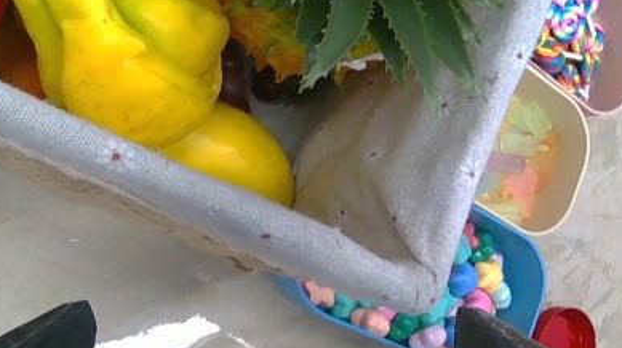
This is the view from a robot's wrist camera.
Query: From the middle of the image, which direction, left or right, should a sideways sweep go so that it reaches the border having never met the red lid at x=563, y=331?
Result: left
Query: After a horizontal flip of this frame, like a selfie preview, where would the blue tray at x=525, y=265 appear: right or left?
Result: left
